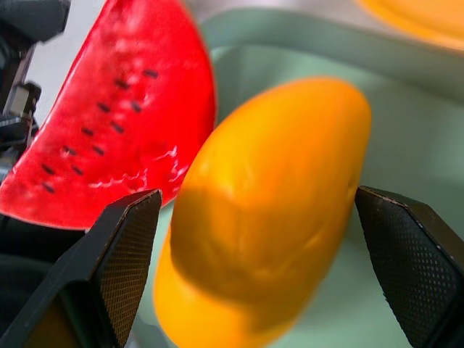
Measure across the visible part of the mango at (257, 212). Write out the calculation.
Actual size: about 5.2 cm
Edges: (181, 188), (342, 239)
Size in the image = sqrt((342 - 181)^2 + (239 - 188)^2) = 169 px
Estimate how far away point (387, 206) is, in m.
0.078
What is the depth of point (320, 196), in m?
0.077
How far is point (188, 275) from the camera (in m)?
0.082
